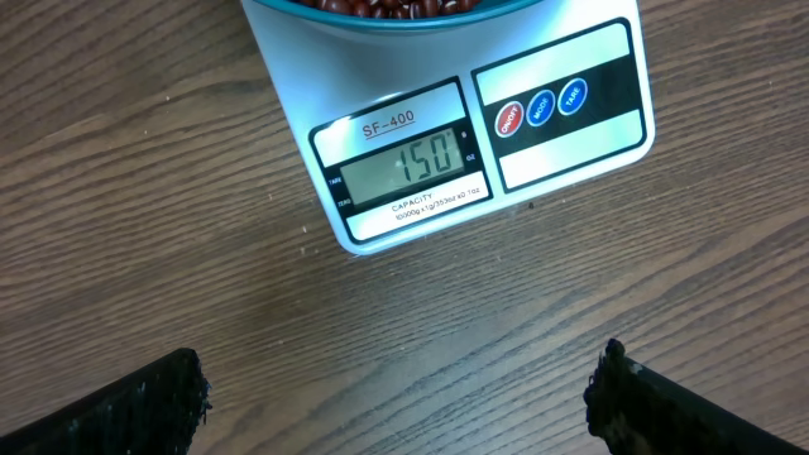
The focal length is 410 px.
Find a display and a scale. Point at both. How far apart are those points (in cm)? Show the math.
Display: pixel (420, 162), depth ~ 18.1 cm
Scale: pixel (453, 120), depth ~ 17.7 cm
Difference in the image plane ~ 2.2 cm
Depth difference = 18.1 - 17.7 = 0.4 cm
Straight-line distance = sqrt(difference in the image plane**2 + depth difference**2) = sqrt(2.2**2 + 0.4**2) = 2.2 cm
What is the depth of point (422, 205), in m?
0.187
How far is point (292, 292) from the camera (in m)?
0.210
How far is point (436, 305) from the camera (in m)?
0.213
